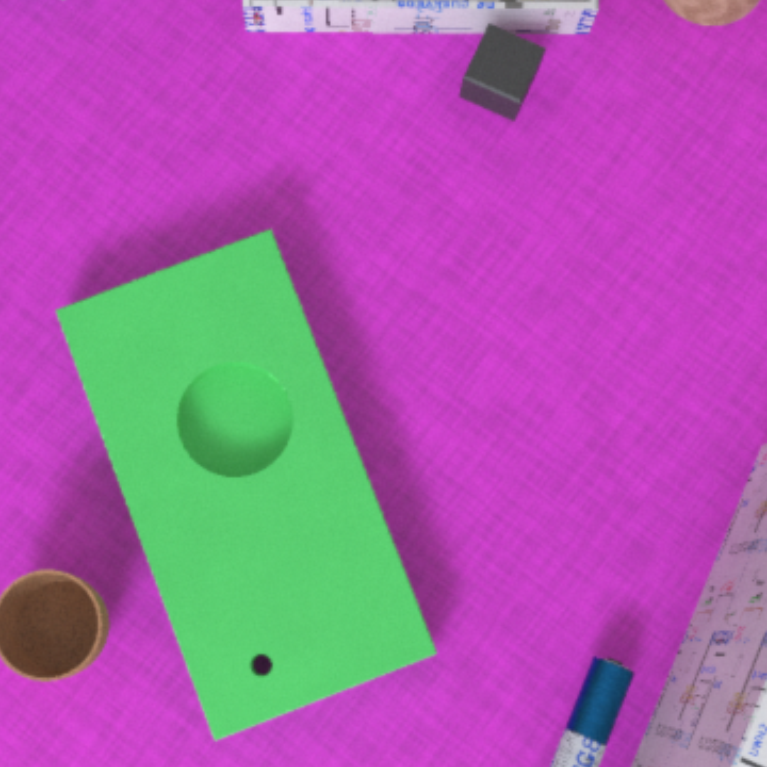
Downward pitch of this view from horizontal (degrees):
81
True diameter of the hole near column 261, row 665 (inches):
0.3
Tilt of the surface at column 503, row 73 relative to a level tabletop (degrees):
0
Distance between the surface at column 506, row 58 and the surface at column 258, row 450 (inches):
6.1
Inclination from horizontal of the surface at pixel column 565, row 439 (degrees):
0
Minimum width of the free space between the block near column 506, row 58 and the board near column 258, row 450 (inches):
3.2
